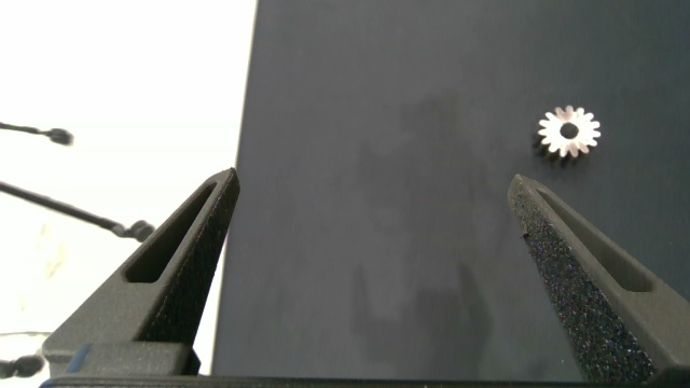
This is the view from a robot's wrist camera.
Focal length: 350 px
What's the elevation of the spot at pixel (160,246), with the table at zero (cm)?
It's 29.9 cm up.

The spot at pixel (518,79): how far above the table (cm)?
It's 0.0 cm up.

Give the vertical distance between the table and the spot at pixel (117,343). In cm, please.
Its height is 31.7 cm.

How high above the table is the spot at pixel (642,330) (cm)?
Its height is 28.8 cm.

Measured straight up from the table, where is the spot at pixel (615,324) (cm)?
It's 28.2 cm up.

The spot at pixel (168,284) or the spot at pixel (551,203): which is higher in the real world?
The spot at pixel (168,284) is higher.

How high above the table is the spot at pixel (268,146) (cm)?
Its height is 0.0 cm.

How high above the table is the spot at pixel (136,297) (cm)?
It's 31.0 cm up.

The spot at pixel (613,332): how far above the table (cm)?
Its height is 28.1 cm.

